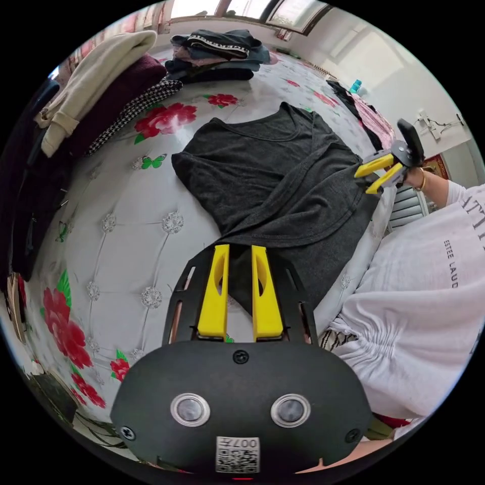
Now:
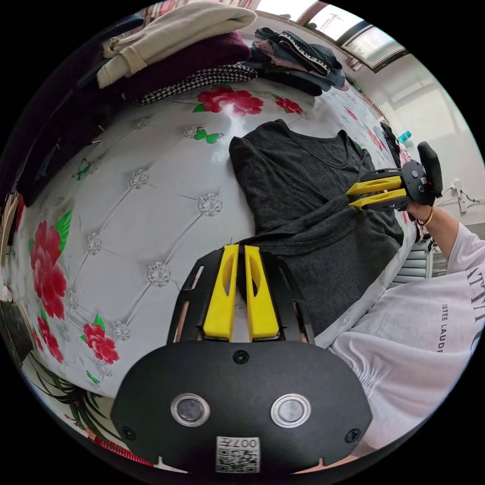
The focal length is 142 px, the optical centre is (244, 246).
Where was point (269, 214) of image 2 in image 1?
[226, 211]
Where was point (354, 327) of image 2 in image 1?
[359, 287]
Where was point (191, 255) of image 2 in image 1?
[172, 272]
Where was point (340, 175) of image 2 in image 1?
[291, 146]
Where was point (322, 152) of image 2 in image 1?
[266, 132]
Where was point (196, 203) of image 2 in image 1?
[161, 226]
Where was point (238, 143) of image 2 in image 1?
[177, 158]
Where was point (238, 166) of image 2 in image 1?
[185, 179]
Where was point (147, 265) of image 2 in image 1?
[140, 293]
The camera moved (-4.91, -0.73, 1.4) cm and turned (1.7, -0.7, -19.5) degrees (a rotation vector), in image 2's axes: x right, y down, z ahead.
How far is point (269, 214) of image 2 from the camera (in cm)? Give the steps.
In image 1: (226, 211)
Lens distortion: small
With the camera's turn undone = (226, 211) rotated by (-1.7, 0.7, 19.5) degrees = (240, 212)
Parallax in x = 240 - 269 = -29 px
Pixels from centre = 240 - 244 = -4 px
Depth = (focal length * move right - pixels from centre * move ahead) / parallax = (142 * (-4.91) - (-4) * 1.4) / (-29) = (-697.22 - (-5.6)) / (-29) = -691.62 / (-29) = 23.8 cm
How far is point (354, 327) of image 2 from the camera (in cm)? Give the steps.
In image 1: (359, 287)
Lens distortion: too large to triangulate
Depth ≈ 29.3 cm
